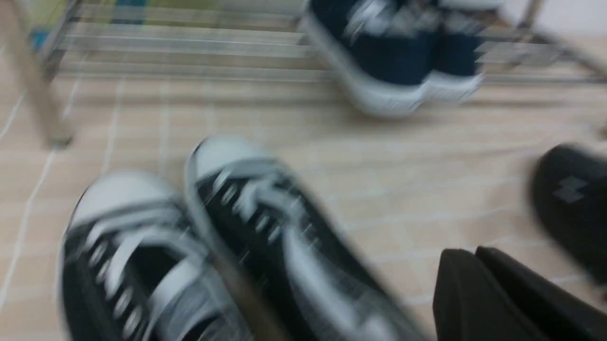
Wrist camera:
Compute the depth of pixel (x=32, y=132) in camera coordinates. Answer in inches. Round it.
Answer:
16 in
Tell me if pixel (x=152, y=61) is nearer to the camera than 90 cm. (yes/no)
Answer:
Yes
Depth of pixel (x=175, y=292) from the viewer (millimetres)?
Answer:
199 mm
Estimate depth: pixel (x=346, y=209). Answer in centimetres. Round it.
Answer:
38 cm
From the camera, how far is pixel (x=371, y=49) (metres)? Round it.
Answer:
0.37 m
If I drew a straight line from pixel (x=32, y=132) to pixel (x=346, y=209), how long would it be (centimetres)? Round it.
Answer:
30 cm
